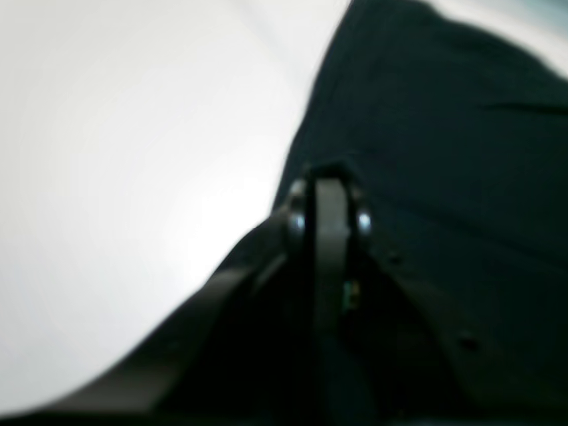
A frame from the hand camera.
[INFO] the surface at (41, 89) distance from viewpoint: 8.9 inches.
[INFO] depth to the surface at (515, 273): 8.3 inches.
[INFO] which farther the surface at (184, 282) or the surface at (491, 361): The surface at (184, 282).
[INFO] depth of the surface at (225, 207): 8.1 inches.
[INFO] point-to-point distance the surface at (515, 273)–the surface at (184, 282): 7.7 inches.
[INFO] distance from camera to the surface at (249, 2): 11.0 inches.
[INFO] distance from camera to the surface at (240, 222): 7.9 inches.
